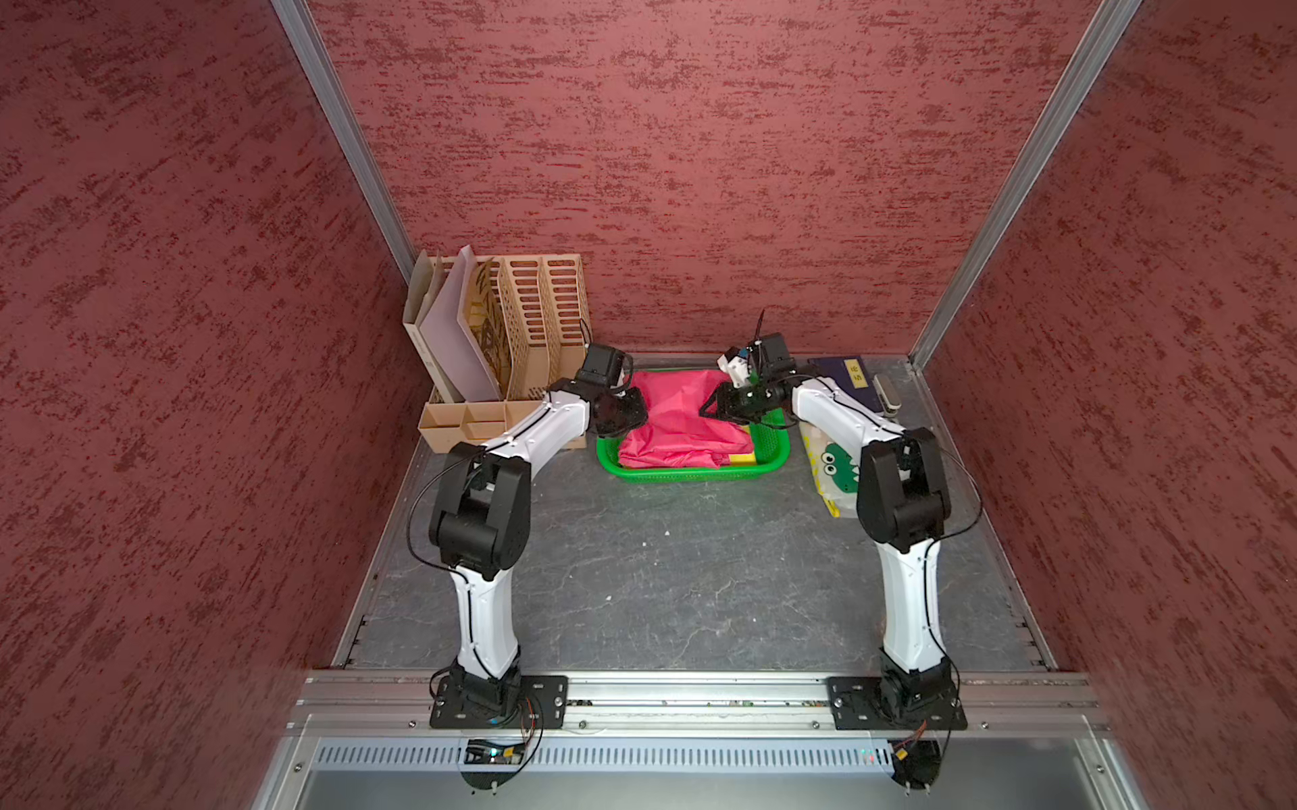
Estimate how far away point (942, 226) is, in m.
0.995
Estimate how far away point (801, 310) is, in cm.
116.4
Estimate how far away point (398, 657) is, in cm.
79.6
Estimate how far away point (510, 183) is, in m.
0.926
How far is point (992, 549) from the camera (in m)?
0.957
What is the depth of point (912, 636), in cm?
63.3
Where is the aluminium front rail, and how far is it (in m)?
(1062, 705), 0.769 m
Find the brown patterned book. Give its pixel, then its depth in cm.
(485, 315), 102.7 cm
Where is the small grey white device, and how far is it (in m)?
(885, 383), 1.133 m
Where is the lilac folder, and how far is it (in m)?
(443, 330), 0.947 m
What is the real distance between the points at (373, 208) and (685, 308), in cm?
66.3
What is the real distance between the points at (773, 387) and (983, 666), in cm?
57.1
